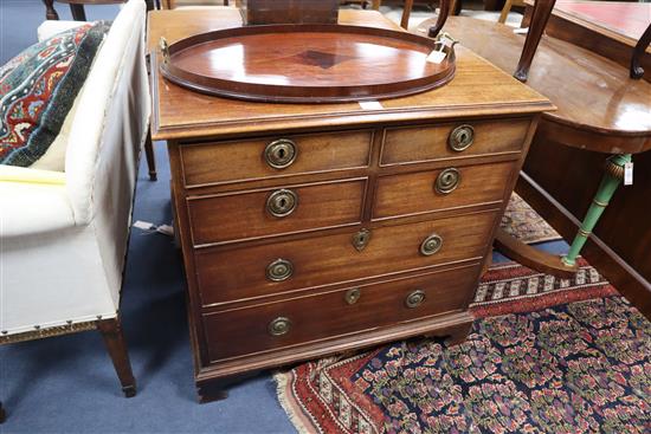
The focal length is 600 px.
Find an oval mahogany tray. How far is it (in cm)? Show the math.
Pixel: (305, 63)
Edges: (161, 63), (452, 63)
Size in the image = 452 − 161 = 291 px
Actual size ≈ 64.5 cm
Distance = focal length × actual size ÷ size in the image = 600 × 64.5 ÷ 291 = 133.0 cm
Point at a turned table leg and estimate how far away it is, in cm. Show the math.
Pixel: (598, 203)
Edges: (567, 265), (624, 154)
Size in the image = √((624 − 567)² + (265 − 154)²) = 125 px
Actual size ≈ 36.2 cm
Distance = focal length × actual size ÷ size in the image = 600 × 36.2 ÷ 125 = 173.8 cm
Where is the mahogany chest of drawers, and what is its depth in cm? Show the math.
Pixel: (334, 213)
Edges: (185, 263), (550, 107)
Size in the image = √((550 − 185)² + (263 − 107)²) = 397 px
Actual size ≈ 87.9 cm
Distance = focal length × actual size ÷ size in the image = 600 × 87.9 ÷ 397 = 132.8 cm
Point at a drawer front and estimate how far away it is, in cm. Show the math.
Pixel: (337, 257)
Edges: (198, 280), (489, 231)
Size in the image = √((489 − 198)² + (280 − 231)²) = 295 px
Actual size ≈ 68.9 cm
Distance = focal length × actual size ÷ size in the image = 600 × 68.9 ÷ 295 = 140.1 cm
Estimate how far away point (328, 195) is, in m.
1.278
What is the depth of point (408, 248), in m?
1.464
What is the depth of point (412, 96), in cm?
124.5
